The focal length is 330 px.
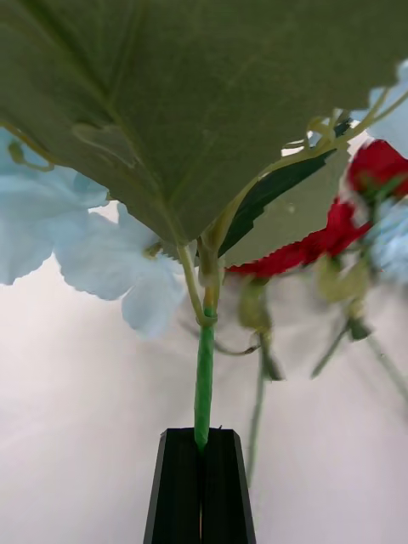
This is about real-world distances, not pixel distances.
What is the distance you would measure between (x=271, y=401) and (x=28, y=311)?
241 mm

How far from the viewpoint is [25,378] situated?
0.258 metres

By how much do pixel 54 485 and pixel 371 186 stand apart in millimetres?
457

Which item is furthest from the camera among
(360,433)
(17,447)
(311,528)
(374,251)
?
(374,251)

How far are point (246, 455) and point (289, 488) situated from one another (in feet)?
0.195

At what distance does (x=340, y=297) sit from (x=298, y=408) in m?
0.123

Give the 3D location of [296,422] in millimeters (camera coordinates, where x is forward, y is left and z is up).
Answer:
(340, -97, -154)

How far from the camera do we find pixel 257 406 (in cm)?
32.8

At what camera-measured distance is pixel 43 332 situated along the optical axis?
0.885 ft

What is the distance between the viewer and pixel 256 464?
0.315 meters

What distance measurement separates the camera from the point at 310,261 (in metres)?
0.336

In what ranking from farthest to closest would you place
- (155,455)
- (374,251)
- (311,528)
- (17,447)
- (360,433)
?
(374,251), (360,433), (311,528), (155,455), (17,447)

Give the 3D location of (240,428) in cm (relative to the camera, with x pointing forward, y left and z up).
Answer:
(31.6, -3.7, -15.0)

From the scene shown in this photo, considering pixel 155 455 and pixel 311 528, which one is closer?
pixel 155 455

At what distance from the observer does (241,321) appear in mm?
299

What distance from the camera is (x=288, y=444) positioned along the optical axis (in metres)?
0.332

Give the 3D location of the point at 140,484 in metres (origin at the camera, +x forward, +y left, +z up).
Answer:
(0.274, 0.051, -0.177)

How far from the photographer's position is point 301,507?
0.324 meters

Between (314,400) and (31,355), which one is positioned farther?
(314,400)

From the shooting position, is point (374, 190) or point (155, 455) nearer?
point (155, 455)

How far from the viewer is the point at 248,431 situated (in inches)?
12.56

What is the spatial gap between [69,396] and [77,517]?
9.0cm

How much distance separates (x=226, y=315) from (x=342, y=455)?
0.199 m
